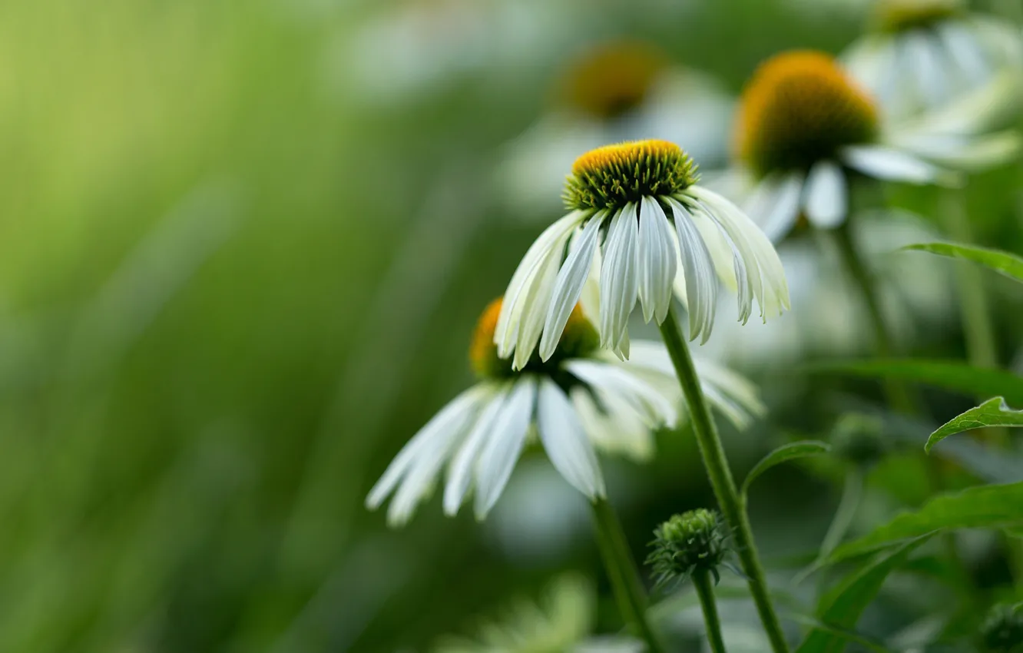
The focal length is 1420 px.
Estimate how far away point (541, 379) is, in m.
0.33
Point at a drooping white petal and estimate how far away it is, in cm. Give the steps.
Location: (619, 280)
Endpoints: (613, 350), (625, 205)
Size in the image = √((625 − 613)² + (350 − 205)²) = 145 px
Real size ≈ 2.9 cm
Distance = focal length × real size ÷ size in the image = 1420 × 2.9 ÷ 145 = 28.4 cm
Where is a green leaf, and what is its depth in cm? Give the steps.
Location: (785, 456)
Endpoints: (743, 481), (826, 442)
Size in the image = √((826 − 743)² + (481 − 442)²) = 92 px
Real size ≈ 1.8 cm
Distance = focal length × real size ÷ size in the image = 1420 × 1.8 ÷ 92 = 27.8 cm
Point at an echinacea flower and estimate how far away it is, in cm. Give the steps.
Location: (547, 416)
Endpoints: (369, 493), (729, 370)
Size in the image = √((729 − 369)² + (493 − 370)²) = 380 px
Real size ≈ 8.8 cm
Distance = focal length × real size ÷ size in the image = 1420 × 8.8 ÷ 380 = 32.9 cm
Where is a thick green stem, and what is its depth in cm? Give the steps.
Location: (874, 313)
Endpoints: (843, 224), (906, 412)
Size in the image = √((906 − 843)² + (412 − 224)²) = 198 px
Real size ≈ 5.4 cm
Distance = focal length × real size ÷ size in the image = 1420 × 5.4 ÷ 198 = 38.7 cm
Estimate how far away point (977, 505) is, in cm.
26.4
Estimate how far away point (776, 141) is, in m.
0.41
